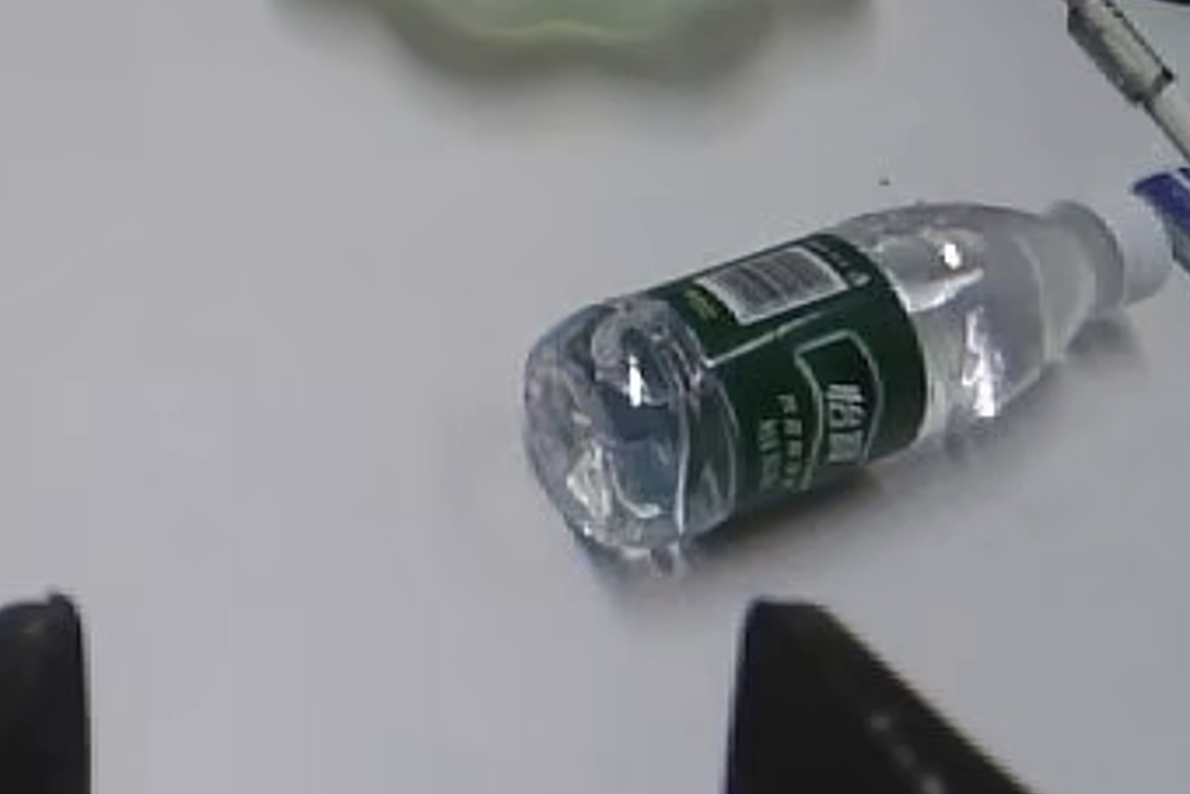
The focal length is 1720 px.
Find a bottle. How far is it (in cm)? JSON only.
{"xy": [722, 393], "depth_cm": 38.6}
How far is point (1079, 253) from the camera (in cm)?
45.3
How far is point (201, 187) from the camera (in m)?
0.499
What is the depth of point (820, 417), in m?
0.396
